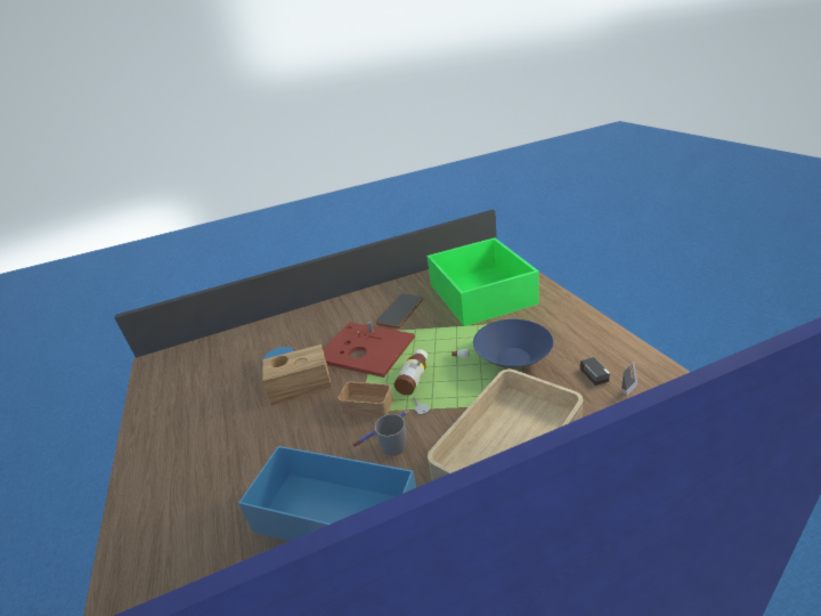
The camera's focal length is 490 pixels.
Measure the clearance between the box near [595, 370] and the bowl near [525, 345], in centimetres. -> 6.3 centimetres
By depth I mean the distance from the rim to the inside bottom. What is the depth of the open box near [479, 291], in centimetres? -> 9.0 centimetres
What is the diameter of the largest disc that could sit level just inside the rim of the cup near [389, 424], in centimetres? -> 5.2 centimetres
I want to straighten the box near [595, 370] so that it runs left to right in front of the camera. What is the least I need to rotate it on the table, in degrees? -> 75°
